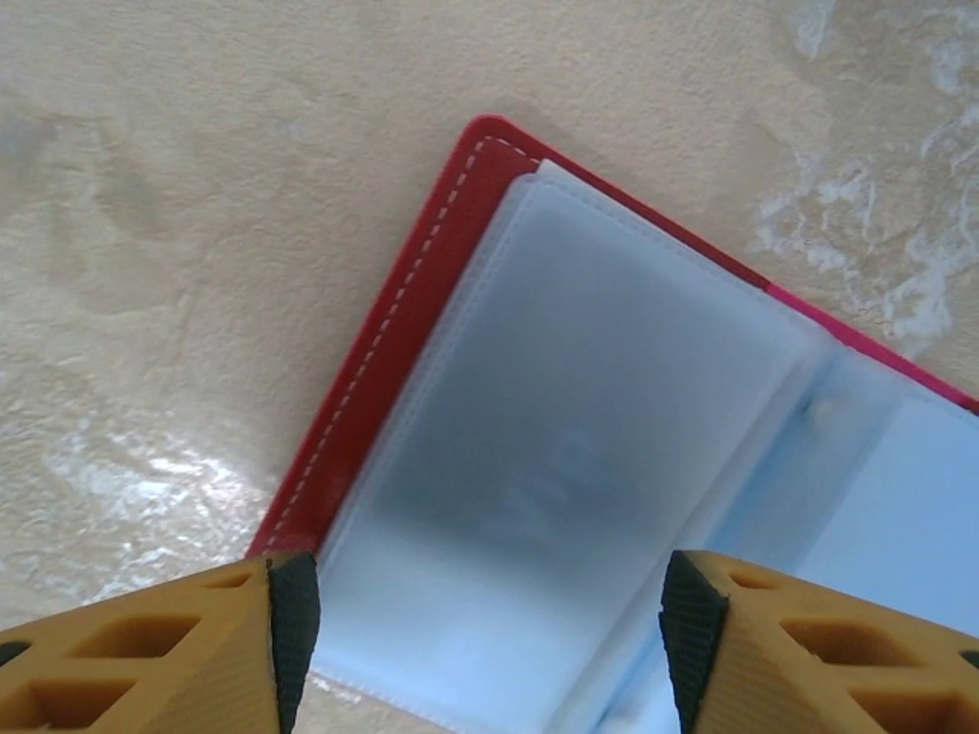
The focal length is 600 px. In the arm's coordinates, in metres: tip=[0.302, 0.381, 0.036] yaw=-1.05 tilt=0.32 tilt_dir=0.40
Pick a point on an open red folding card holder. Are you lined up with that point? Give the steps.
Open red folding card holder: pixel (612, 461)
Spot straight below the gripper: (486, 528)
Error right in the image ≈ 0.024 m
Error up in the image ≈ 0.013 m
Image right, in the arm's axes = (cos(yaw), sin(yaw)) = (cos(-1.05), sin(-1.05)) = (0.498, -0.867)
Image up, in the arm's axes = (-sin(yaw), cos(yaw)) = (0.867, 0.498)
Move = error right × image right + error up × image up = 0.024 × (0.498, -0.867) + 0.013 × (0.867, 0.498) = (0.023, -0.014) m
Goal = tip + move = (0.302, 0.381) + (0.023, -0.014) = (0.325, 0.367) m
Length of the move = √(0.023² + (-0.014)²) = 0.027 m
Lined up (within 0.02 m)? 0.027 ≥ 0.02, so no
